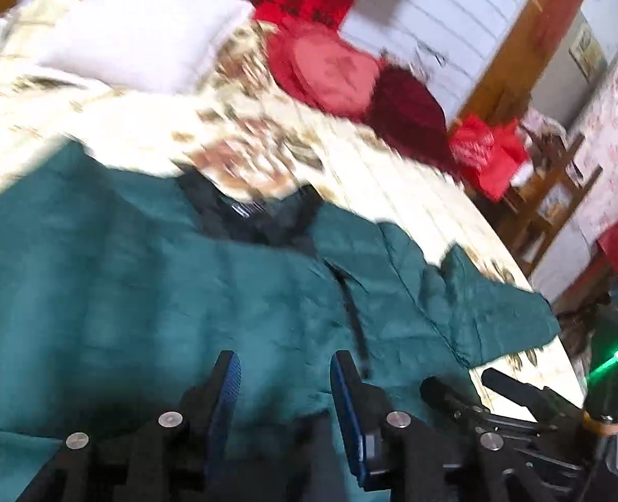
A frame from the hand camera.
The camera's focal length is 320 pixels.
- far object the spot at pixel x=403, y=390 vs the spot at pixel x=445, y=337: spot at pixel x=445, y=337
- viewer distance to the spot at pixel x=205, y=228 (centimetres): 26.9
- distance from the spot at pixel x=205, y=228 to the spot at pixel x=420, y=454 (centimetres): 24.9
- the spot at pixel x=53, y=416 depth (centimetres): 9.6
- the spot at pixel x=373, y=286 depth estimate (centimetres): 32.6
